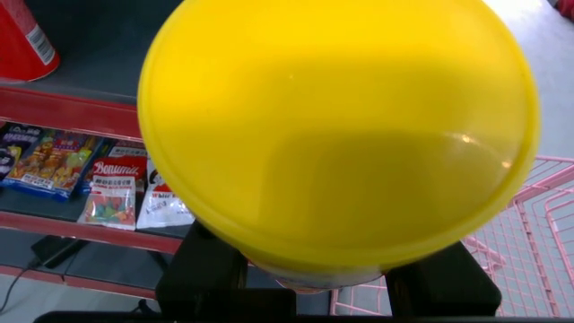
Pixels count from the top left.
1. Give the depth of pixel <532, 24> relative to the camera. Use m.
Roughly 2.390 meters
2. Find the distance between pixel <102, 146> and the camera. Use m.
Roughly 0.736 meters
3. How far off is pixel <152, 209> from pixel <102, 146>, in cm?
Roughly 22.7 centimeters
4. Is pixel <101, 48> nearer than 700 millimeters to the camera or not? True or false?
True
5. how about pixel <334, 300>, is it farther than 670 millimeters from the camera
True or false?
True
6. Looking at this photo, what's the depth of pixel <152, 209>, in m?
Roughly 0.658 meters
